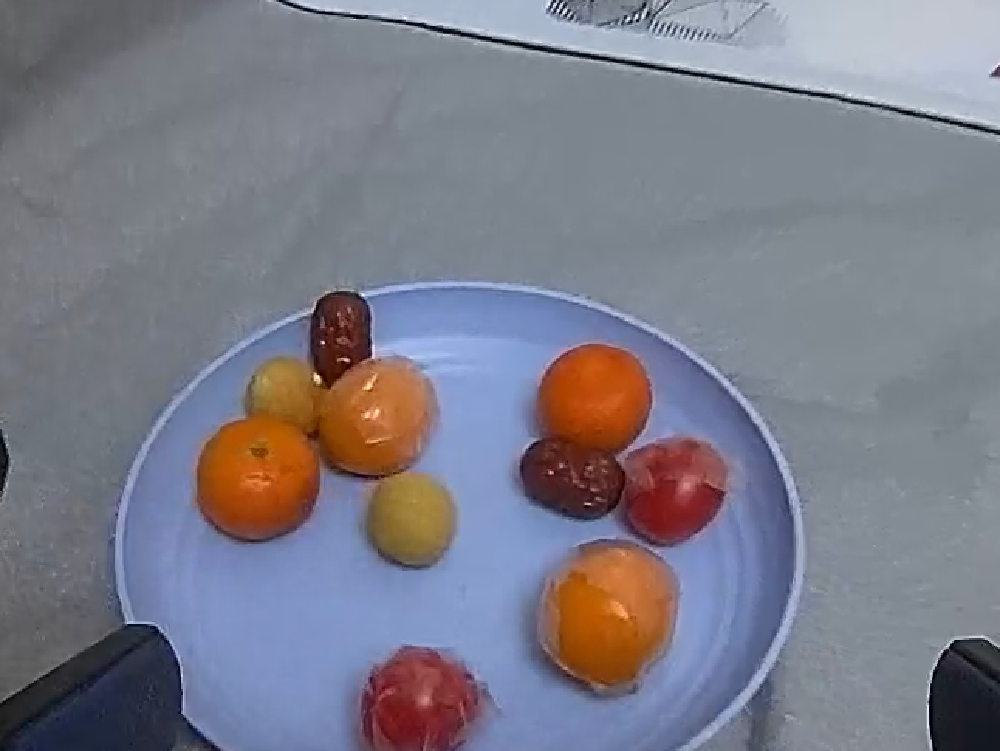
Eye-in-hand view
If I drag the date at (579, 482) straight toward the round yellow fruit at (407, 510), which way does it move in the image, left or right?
left
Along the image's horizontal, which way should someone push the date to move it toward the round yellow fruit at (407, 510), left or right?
left
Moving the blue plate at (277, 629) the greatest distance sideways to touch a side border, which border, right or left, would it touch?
right
